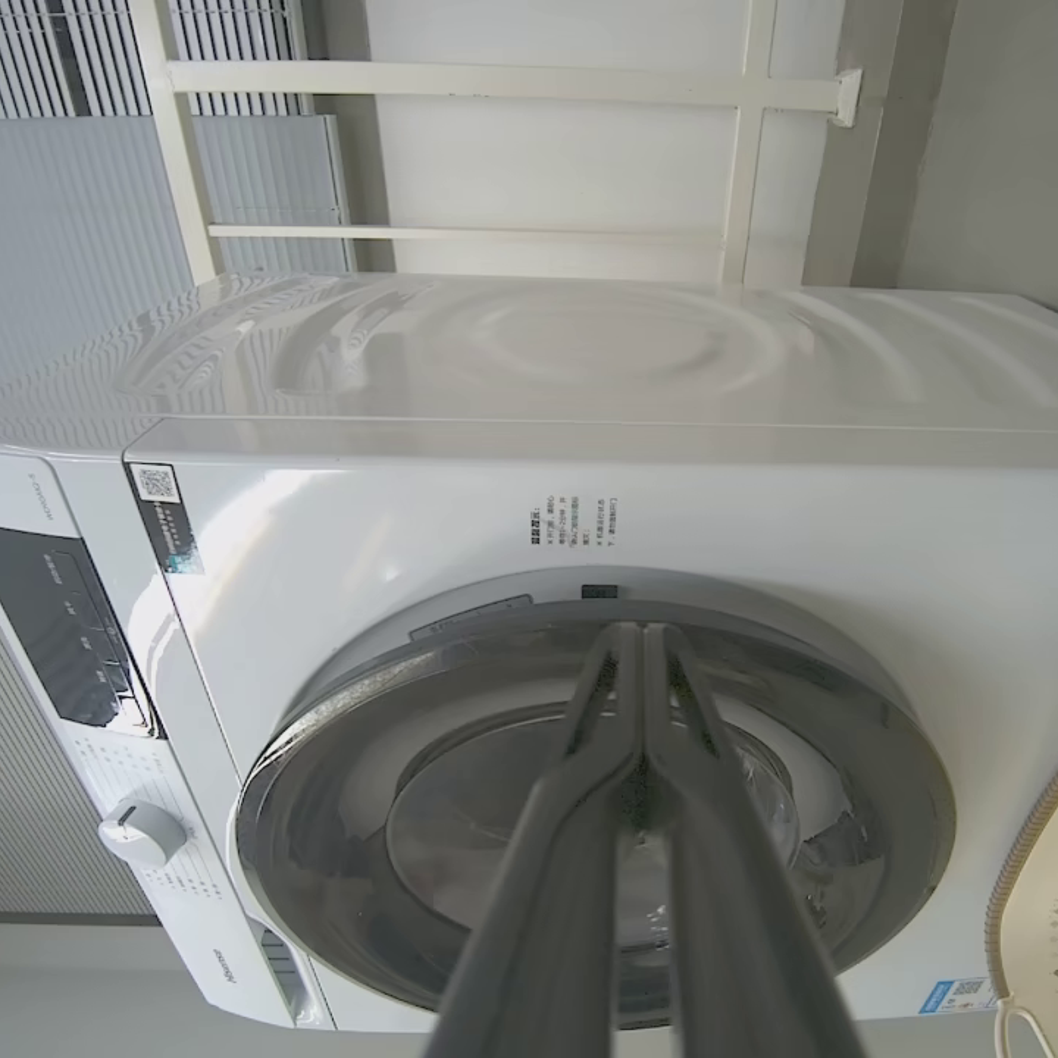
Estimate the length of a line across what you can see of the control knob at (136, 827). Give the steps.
Physical size ≈ 5.2 cm
Endpoints: (115, 808), (171, 859)
Apparent size = √((171 - 115)² + (859 - 808)²) = 76 px
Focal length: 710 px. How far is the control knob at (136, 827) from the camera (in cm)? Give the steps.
Distance = focal length × physical size / apparent size = 710 × 5.2 / 76 = 48.6 cm
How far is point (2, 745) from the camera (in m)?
1.484
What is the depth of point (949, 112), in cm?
80.1
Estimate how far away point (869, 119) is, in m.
0.870
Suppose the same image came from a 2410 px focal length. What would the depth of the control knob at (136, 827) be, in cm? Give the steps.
Distance = focal length × physical size / apparent size = 2410 × 5.2 / 76 = 164.9 cm
